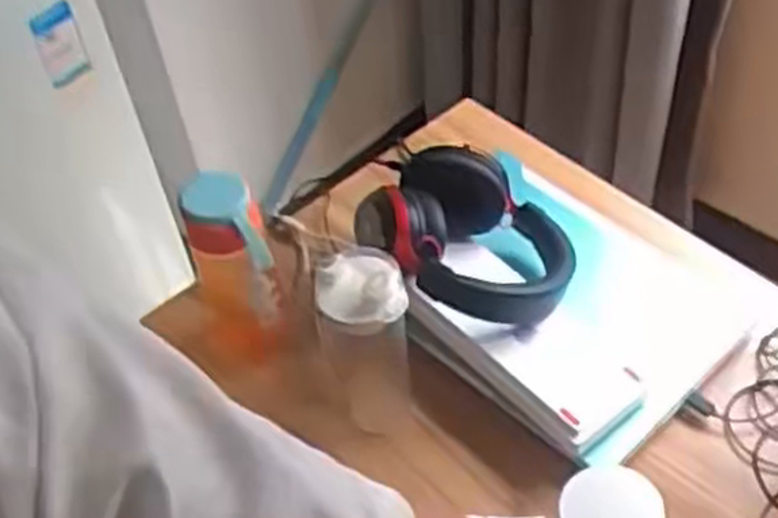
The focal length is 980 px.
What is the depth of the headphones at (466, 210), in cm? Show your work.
Edges: (379, 162), (561, 301)
True size: about 21.8 cm
Size in pixels = sqrt((561 - 379)^2 + (301 - 162)^2) = 229 px
Distance from the camera = focal length * true size / size in pixels = 980 * 21.8 / 229 = 93.3 cm
